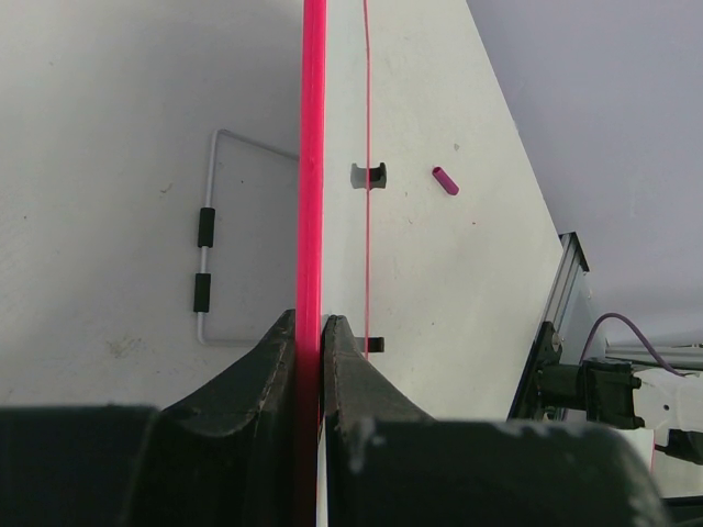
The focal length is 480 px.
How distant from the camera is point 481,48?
668mm

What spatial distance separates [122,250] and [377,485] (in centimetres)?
28.7

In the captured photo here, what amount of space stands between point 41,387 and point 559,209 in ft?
2.666

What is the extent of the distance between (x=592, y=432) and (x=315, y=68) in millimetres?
109

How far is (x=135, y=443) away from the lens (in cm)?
3.2

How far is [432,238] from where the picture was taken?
1.756ft

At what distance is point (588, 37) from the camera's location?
0.652 meters

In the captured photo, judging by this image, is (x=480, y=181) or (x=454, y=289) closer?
(x=454, y=289)

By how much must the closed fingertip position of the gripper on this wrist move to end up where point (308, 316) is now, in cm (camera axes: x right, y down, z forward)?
(0.1, -0.6, -3.4)

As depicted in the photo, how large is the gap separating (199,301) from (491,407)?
17.11 inches

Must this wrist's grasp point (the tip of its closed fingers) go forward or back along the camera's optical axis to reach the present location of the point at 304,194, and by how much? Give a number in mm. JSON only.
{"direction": "back", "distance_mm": 31}

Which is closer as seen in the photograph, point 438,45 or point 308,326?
point 308,326

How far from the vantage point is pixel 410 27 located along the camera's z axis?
0.536m

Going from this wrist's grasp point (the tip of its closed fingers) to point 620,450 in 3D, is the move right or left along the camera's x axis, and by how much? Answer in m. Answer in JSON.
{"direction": "right", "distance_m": 0.031}

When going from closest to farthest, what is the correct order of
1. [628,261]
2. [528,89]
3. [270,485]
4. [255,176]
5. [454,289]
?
[270,485] → [255,176] → [454,289] → [528,89] → [628,261]

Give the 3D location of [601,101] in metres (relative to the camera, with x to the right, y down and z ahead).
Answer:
(0.358, -0.232, 0.696)

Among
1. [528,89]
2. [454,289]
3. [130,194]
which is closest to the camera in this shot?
[130,194]

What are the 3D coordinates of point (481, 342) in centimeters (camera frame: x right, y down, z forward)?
(16.2, 9.8, 60.1)

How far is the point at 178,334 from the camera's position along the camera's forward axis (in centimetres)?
30.3

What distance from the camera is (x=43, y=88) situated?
0.256m

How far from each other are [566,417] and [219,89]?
25.65 inches

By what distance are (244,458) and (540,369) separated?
71.3 centimetres

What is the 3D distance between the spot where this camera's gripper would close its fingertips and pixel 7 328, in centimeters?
18.6

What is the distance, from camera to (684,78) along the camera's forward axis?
24.92 inches

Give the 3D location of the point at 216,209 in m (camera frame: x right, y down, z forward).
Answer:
(-0.095, -0.038, 0.333)

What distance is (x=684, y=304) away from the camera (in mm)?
851

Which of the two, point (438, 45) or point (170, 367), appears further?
point (438, 45)
